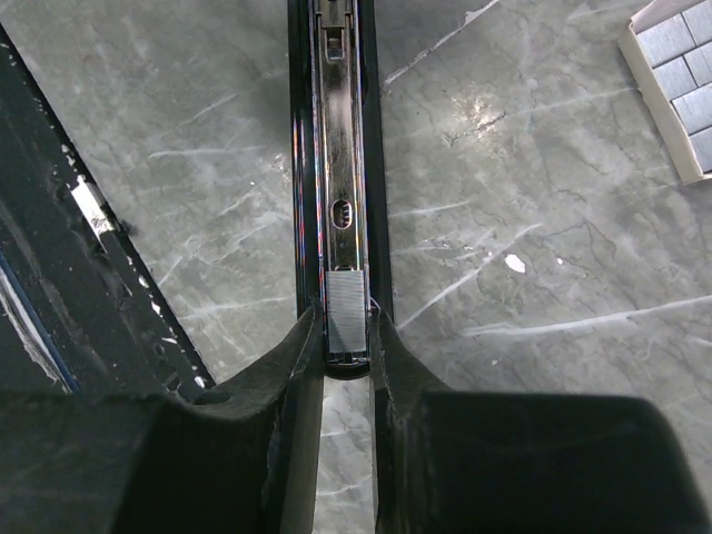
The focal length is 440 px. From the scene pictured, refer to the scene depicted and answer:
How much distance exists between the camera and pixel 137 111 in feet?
0.64

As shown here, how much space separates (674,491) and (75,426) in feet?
0.14

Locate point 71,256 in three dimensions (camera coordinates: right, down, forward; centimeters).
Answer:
(-13.7, -0.4, 20.4)

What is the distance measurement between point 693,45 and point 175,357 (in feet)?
0.75

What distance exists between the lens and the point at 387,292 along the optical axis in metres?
0.15

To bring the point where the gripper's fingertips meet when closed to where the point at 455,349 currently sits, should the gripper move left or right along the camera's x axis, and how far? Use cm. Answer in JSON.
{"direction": "right", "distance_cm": 4.0}

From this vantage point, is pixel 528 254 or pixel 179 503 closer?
pixel 179 503

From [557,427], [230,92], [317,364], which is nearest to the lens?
[557,427]

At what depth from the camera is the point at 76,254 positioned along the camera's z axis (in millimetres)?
203

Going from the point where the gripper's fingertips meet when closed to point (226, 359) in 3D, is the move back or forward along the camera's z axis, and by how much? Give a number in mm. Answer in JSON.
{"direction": "forward", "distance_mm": 41}

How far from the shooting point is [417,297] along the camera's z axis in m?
0.17

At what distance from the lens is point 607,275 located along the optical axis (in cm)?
15.5

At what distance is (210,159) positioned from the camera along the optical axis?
0.19m

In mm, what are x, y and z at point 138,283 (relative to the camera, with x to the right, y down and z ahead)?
(-102, 8, 197)

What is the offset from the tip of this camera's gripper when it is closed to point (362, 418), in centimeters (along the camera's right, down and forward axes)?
(0.5, 4.4, 2.9)

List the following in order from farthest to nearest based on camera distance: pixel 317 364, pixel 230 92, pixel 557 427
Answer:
pixel 230 92, pixel 317 364, pixel 557 427

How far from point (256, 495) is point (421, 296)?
11.9 centimetres

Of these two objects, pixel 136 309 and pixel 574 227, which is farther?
pixel 136 309

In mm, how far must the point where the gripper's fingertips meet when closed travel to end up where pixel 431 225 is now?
49

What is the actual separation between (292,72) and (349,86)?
0.076 feet

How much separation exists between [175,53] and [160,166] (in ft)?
0.16

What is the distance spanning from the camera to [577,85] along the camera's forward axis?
0.505 ft

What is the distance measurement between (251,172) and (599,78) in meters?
0.14

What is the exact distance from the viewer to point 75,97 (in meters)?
0.20

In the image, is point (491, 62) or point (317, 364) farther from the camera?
point (491, 62)

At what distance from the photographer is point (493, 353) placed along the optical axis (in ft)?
0.54

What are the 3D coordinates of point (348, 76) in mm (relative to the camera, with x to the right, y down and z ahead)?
(-5, -62, 142)
